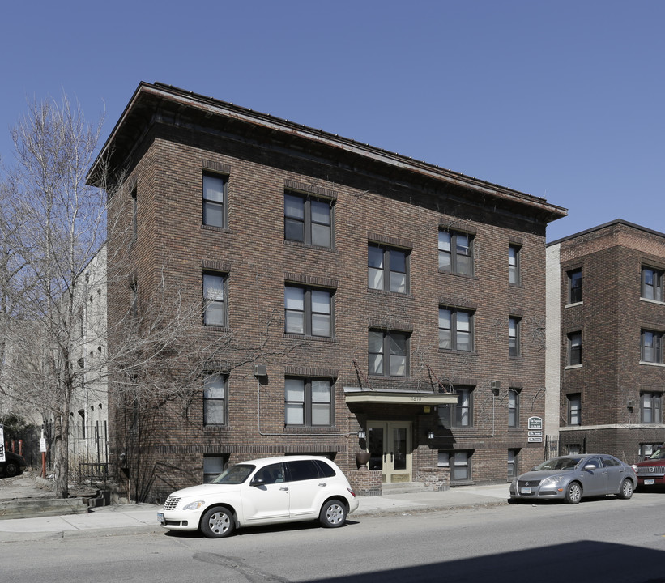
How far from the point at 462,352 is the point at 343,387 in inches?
219

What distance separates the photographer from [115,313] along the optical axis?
22.9m

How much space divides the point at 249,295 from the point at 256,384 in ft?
8.78

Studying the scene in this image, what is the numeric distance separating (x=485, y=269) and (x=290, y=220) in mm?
8677

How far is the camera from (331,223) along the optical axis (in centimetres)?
2398

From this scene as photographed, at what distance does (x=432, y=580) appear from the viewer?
9.96m

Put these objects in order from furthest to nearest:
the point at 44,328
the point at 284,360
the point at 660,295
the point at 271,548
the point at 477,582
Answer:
1. the point at 660,295
2. the point at 284,360
3. the point at 44,328
4. the point at 271,548
5. the point at 477,582

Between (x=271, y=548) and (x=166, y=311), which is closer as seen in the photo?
(x=271, y=548)

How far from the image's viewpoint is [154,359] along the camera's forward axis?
19938 millimetres

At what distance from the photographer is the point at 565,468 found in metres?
21.1

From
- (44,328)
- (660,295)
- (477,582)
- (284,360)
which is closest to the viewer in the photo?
(477,582)

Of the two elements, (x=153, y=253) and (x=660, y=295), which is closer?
(x=153, y=253)

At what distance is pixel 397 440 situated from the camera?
24844 millimetres

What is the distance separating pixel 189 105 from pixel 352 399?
1020cm

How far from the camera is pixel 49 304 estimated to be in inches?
736

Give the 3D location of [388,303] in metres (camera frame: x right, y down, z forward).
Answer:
(1.92, 0.40, 24.77)

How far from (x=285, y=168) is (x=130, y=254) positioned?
5522 mm

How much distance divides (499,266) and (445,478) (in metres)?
8.65

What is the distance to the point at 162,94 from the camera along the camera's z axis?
20.1 meters

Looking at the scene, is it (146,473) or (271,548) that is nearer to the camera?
(271,548)

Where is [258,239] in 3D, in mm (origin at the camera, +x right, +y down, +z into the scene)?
(-2255, -1598, 22078)

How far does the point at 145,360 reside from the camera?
62.9 ft

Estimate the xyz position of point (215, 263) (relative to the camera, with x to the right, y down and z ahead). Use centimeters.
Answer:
(-342, -82, 2116)
